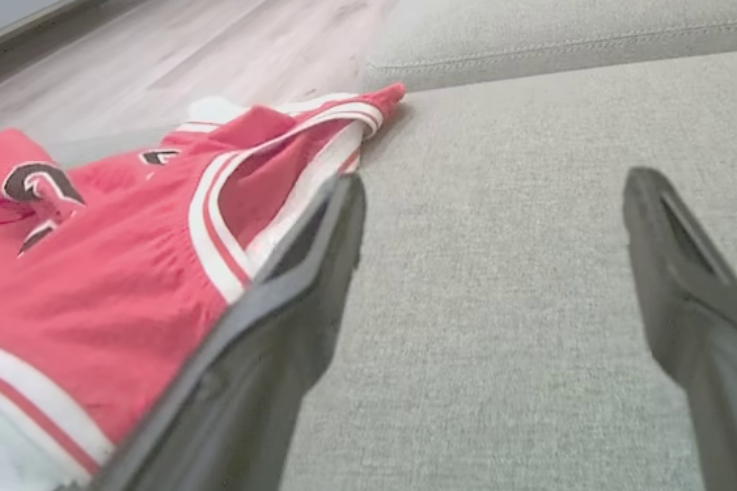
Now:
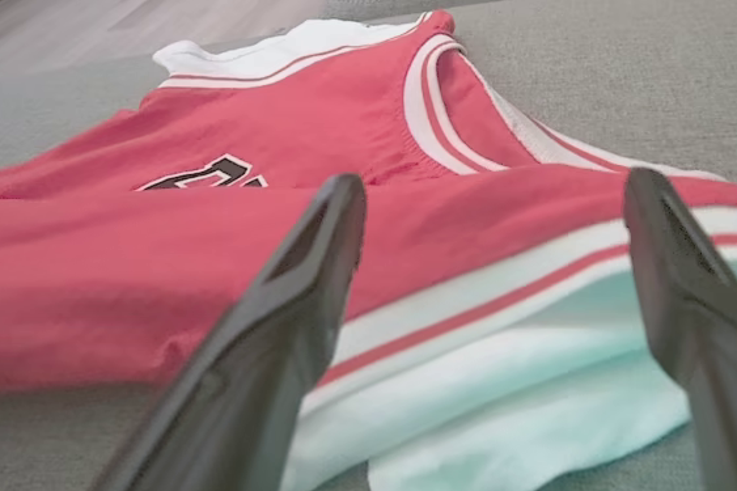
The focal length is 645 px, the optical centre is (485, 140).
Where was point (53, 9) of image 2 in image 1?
[93, 68]
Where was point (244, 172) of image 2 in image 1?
hidden
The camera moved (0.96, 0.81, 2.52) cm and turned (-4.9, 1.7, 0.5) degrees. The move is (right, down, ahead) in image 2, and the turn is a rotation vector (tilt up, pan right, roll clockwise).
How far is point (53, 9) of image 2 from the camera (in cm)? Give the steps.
Same point in image 1: (93, 68)
Lens distortion: small
With the camera's turn undone = (93, 68) rotated by (4.9, -1.7, -0.5) degrees = (60, 13)
Shift in x = 60 - 53 = 7 px, too small to triangulate
Estimated depth: about 200.8 cm
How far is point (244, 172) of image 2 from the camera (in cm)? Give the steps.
Same point in image 1: hidden, so can't triangulate
Estimated depth: about 26.5 cm
